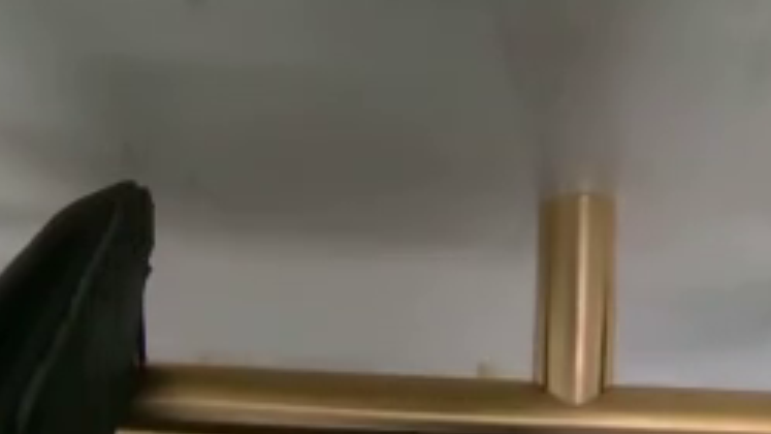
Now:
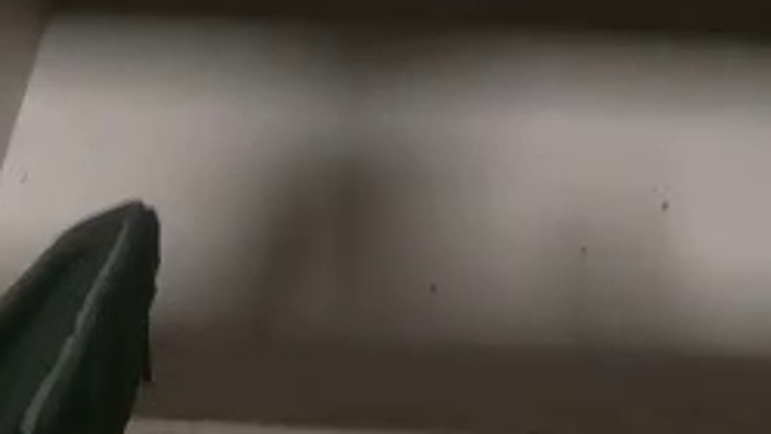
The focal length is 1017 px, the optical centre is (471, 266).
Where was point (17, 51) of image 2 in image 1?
out of view
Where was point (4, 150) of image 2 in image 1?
out of view
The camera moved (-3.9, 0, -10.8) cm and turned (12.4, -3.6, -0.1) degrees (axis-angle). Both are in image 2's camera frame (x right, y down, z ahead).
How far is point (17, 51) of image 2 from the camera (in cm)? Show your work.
Match in image 1: out of view, so can't triangulate
Estimated depth ≈ 31.6 cm
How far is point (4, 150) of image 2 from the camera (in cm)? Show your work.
Match in image 1: out of view, so can't triangulate
Estimated depth ≈ 31.1 cm
